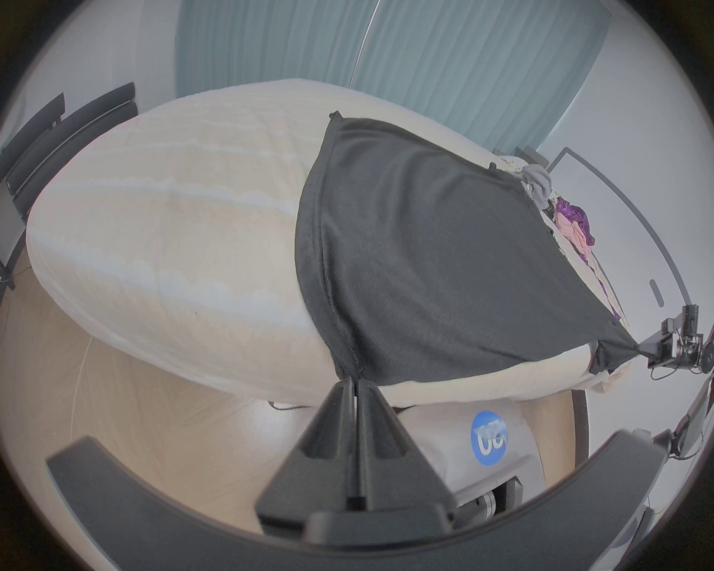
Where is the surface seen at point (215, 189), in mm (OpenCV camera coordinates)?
(-110, -75, 120)

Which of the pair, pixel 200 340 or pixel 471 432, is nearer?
pixel 200 340

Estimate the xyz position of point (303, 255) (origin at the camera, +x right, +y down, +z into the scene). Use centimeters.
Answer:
(-3.2, -1.8, 11.2)

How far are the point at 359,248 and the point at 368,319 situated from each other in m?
0.046

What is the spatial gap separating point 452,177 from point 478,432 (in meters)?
0.415

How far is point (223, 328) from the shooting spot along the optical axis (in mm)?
93

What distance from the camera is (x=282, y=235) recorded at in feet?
0.383

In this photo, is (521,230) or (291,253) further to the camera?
(521,230)

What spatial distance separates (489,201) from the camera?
0.272 meters

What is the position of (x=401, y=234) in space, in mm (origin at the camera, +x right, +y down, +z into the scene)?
(35, -41, 147)

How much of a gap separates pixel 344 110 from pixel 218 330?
0.494m

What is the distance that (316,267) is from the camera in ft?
0.363

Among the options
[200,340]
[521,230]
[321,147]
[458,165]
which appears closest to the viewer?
[200,340]

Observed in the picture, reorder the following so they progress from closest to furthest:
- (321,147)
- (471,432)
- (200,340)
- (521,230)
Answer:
(200,340), (321,147), (471,432), (521,230)

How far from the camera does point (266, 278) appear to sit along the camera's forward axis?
0.102 meters

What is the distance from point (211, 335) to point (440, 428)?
0.310 meters

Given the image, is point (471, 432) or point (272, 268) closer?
point (272, 268)

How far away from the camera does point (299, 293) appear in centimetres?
10.4

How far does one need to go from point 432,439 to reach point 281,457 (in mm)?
364

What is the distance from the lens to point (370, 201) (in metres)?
0.161

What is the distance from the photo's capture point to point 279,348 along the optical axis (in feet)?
0.329

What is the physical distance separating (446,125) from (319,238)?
5.925 ft

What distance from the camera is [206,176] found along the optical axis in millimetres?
124
